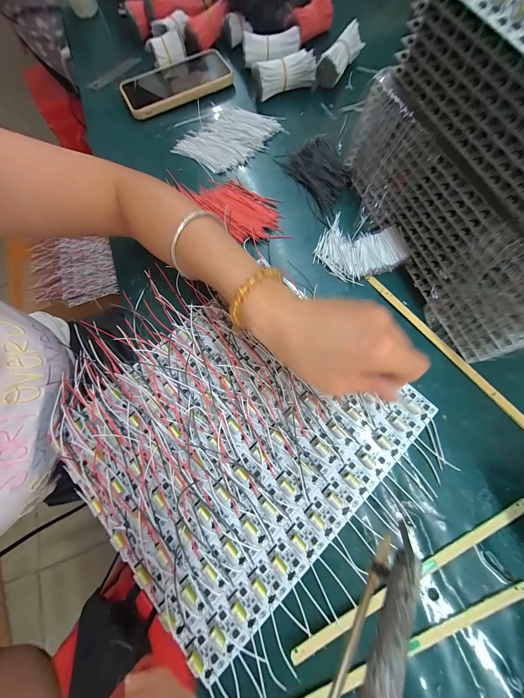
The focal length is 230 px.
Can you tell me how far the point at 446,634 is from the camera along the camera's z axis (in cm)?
17.4

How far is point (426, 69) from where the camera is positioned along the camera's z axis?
211 millimetres

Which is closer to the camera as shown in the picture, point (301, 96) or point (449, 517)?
point (449, 517)

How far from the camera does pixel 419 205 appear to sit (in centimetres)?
24.3

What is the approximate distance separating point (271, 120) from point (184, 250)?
291 millimetres

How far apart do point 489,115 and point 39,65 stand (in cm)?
141.1

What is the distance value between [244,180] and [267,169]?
1.46 inches

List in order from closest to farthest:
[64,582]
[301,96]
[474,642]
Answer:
[474,642] < [301,96] < [64,582]

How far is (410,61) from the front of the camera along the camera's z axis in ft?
0.734

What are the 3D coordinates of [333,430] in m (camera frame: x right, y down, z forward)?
(0.067, 0.076, 0.210)

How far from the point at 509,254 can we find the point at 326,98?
0.366 m

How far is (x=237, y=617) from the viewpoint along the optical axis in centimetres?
17.8

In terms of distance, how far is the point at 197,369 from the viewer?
23.9 cm

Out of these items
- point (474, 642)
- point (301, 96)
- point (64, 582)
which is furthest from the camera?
point (64, 582)

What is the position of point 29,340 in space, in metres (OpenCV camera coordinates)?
(-0.209, -0.007, 0.203)

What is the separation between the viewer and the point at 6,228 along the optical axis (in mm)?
206

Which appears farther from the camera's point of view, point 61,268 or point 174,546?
point 61,268

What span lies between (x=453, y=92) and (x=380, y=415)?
294 millimetres

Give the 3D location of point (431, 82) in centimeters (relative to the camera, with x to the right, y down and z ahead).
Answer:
(15.7, -24.7, 21.0)

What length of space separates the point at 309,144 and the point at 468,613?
20.34 inches

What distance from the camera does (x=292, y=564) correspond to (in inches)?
7.41

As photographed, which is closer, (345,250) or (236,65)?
(345,250)

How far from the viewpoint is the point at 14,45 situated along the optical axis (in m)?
0.771
